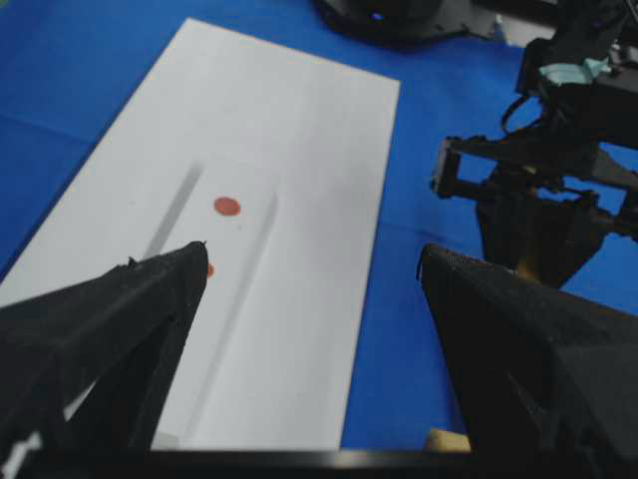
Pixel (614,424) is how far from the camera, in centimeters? The camera is 8.7 centimeters from pixel (614,424).
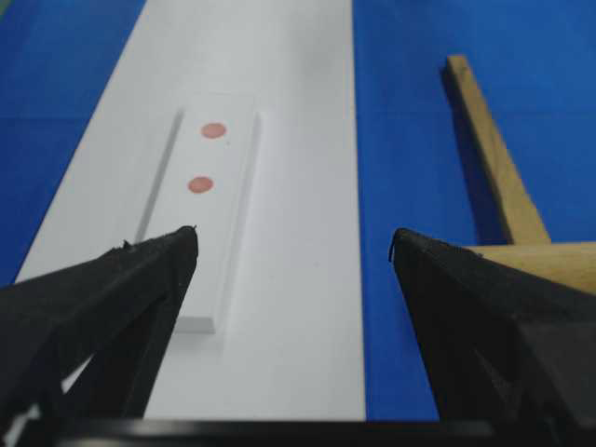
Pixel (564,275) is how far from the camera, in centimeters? The camera is 32.9 centimeters from pixel (564,275).
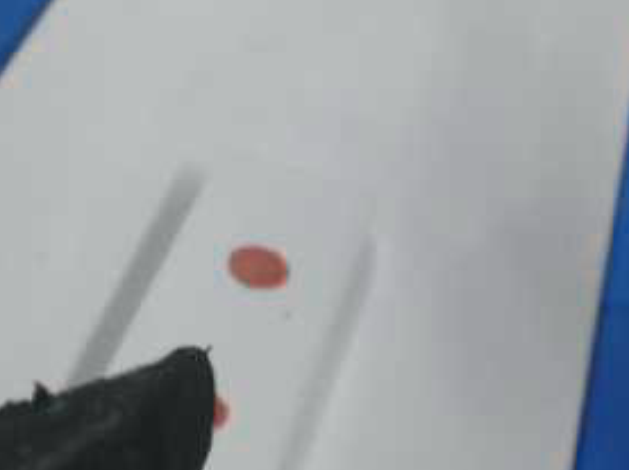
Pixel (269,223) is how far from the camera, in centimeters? The camera is 46.1 centimeters from pixel (269,223).
